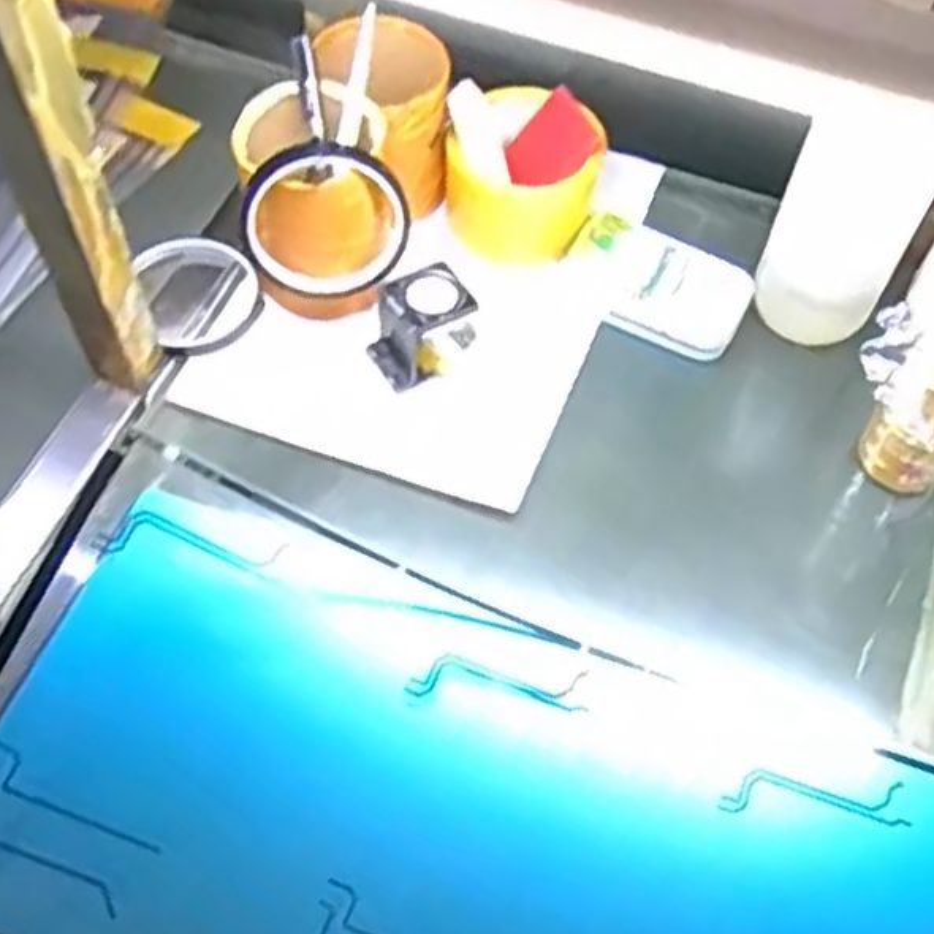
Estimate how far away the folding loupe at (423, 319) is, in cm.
58.6
